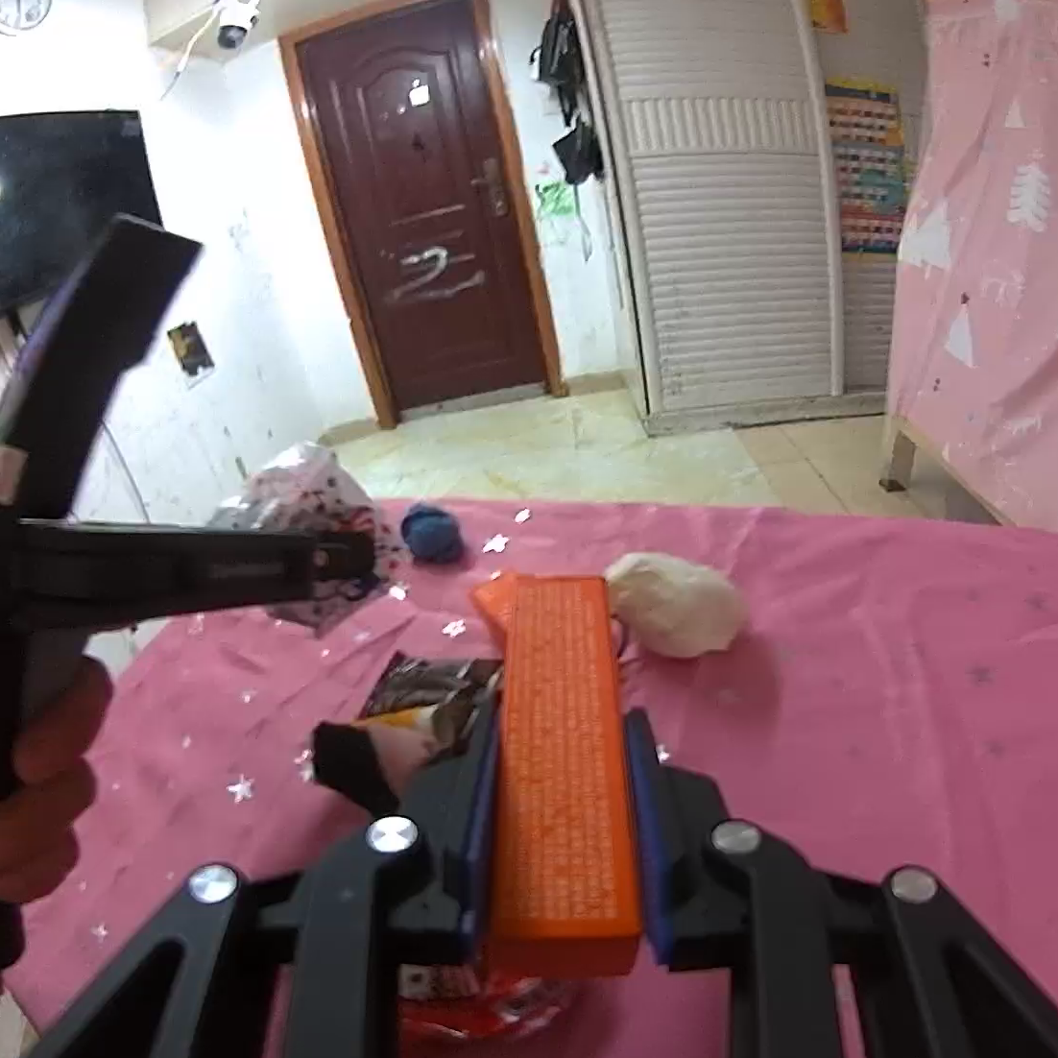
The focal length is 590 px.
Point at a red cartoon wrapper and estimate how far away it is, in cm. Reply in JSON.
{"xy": [484, 1014], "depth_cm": 12.7}
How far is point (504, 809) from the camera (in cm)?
9.4
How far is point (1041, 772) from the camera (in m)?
0.160
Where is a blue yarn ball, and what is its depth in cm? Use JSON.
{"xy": [433, 534], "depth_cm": 31.7}
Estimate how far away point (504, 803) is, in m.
0.095
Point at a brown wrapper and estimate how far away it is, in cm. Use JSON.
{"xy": [426, 687], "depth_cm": 23.4}
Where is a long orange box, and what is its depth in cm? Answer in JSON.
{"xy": [565, 750], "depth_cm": 10.4}
